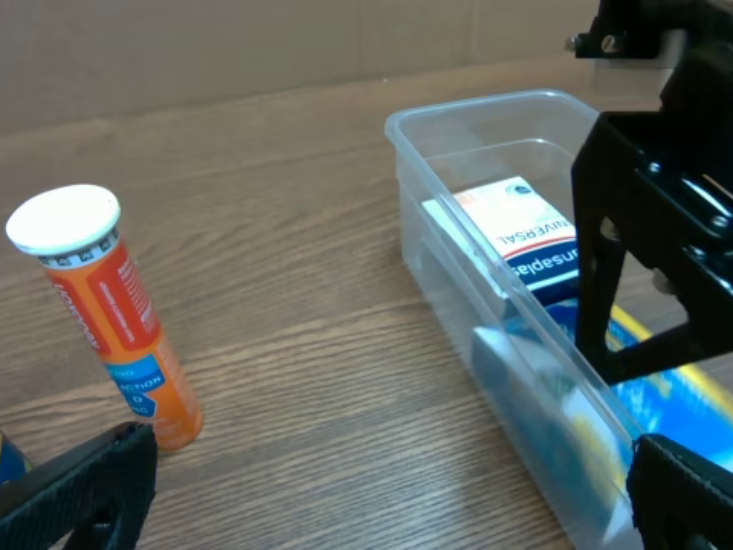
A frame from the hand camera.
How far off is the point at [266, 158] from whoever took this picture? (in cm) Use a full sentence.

The camera is separated from the point at [266, 158] by 46.9 cm.

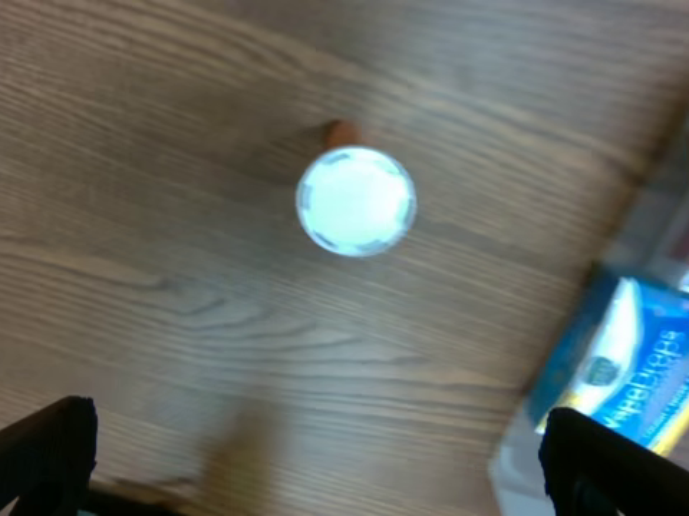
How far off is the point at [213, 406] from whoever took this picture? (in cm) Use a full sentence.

The camera is separated from the point at [213, 406] by 33.3 cm.

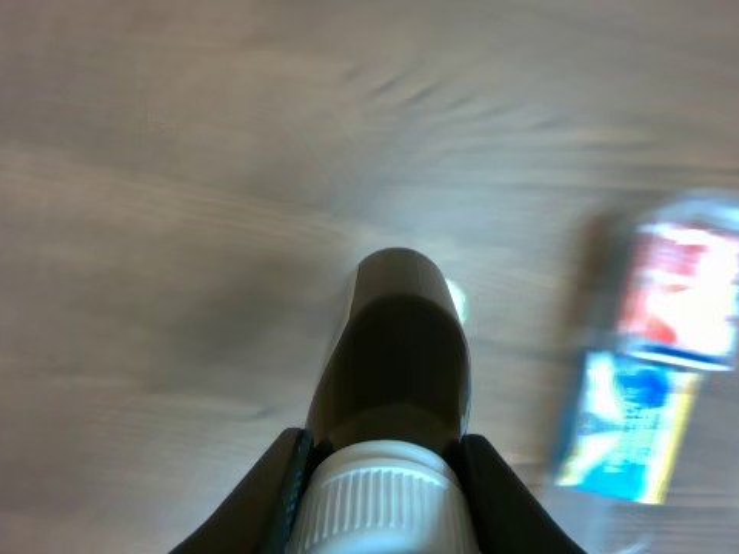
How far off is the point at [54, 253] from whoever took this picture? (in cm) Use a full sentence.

The camera is separated from the point at [54, 253] by 38.4 cm.

